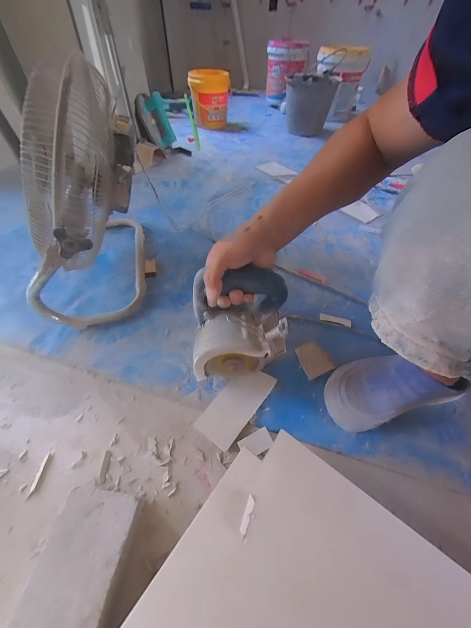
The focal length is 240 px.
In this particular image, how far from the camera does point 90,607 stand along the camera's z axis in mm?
261

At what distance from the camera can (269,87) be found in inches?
73.88

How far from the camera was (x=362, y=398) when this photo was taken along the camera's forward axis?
0.405 metres

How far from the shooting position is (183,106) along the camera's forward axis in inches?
63.36

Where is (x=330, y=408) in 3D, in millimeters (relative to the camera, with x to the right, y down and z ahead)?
(167, 165, 421)

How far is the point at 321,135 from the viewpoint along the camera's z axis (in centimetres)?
152.1

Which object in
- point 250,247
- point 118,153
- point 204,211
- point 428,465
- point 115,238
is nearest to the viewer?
point 250,247

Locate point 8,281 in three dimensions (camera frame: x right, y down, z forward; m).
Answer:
(-0.601, -0.087, 0.634)

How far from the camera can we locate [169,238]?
74.9cm

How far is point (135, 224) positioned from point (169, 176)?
14.93 inches

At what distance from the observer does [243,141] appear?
1.355 m

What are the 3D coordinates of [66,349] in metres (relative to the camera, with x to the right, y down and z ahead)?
(-0.359, 0.076, 0.510)

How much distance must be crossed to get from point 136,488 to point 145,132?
1.325 meters

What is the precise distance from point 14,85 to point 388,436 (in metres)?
1.794

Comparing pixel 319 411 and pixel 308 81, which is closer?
pixel 319 411

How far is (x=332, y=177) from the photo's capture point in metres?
0.320

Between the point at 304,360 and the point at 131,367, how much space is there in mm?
357

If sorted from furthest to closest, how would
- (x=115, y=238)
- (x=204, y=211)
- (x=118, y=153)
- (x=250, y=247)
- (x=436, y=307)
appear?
(x=204, y=211)
(x=115, y=238)
(x=118, y=153)
(x=250, y=247)
(x=436, y=307)

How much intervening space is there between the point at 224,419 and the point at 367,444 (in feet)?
0.806

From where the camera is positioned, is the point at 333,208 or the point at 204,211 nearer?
the point at 333,208

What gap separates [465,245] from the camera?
5.08 inches

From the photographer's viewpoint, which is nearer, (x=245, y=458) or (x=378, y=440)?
(x=245, y=458)

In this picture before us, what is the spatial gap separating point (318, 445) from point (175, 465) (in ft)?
0.775
